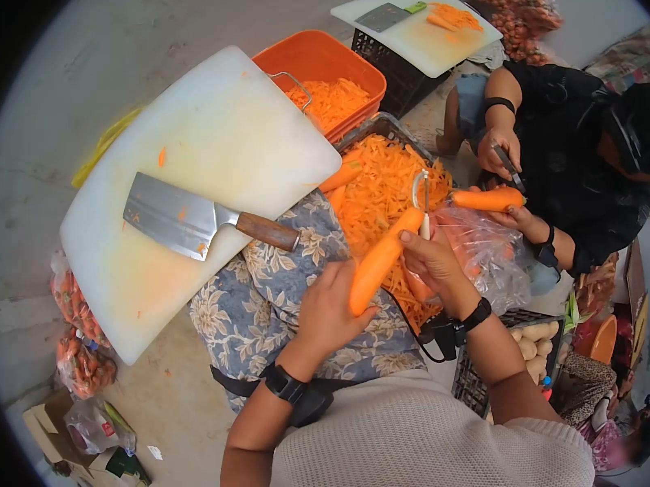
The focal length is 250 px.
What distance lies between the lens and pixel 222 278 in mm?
366

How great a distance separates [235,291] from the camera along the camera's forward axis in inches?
14.67

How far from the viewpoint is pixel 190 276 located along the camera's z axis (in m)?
0.33

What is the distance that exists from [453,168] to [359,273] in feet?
2.50

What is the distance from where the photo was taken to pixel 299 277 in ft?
1.21

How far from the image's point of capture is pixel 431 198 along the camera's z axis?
0.52 metres

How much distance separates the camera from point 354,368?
1.100 ft

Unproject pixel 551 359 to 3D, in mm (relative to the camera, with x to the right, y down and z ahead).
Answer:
(861, 442, 582)

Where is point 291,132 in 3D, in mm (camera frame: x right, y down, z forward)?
(-55, -173, 360)

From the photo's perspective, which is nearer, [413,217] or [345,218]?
[413,217]

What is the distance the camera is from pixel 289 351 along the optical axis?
308 millimetres

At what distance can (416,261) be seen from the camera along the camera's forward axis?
1.107ft

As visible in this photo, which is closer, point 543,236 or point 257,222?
point 257,222

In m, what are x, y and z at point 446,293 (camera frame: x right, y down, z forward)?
(0.167, 0.069, 0.313)

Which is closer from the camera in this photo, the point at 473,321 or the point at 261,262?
the point at 473,321

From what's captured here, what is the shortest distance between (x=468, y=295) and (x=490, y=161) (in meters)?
0.23

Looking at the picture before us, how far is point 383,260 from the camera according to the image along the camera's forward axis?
317 millimetres

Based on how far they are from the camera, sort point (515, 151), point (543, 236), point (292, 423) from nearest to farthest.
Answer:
point (292, 423)
point (515, 151)
point (543, 236)

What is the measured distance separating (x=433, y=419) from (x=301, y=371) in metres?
0.17

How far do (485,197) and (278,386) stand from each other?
0.45m

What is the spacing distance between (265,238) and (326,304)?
0.394ft

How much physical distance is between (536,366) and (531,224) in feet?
1.96

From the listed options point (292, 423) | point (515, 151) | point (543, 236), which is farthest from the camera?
point (543, 236)
